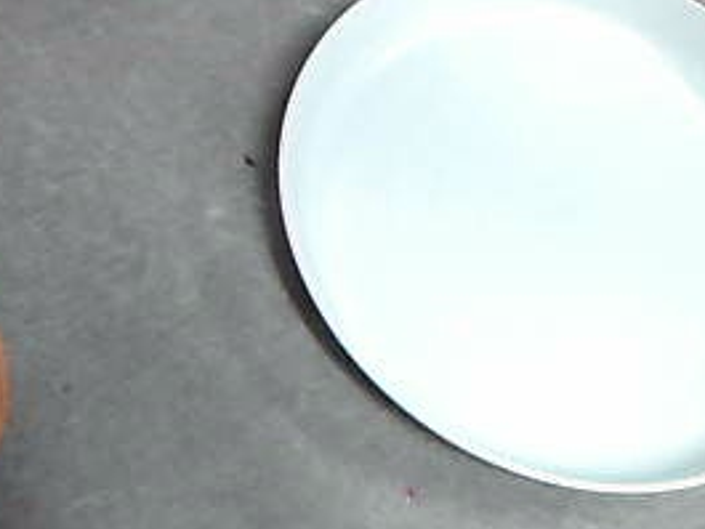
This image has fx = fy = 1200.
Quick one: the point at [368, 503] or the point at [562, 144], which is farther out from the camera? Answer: the point at [562, 144]
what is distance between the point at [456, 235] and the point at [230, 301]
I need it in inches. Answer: 2.8 inches
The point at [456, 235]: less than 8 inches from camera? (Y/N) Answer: N
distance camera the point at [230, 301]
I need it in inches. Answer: 13.6 inches
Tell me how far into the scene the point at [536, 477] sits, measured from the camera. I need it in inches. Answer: 12.7 inches
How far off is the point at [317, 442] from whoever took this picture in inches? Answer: 13.0 inches
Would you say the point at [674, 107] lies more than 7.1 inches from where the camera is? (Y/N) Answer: Y
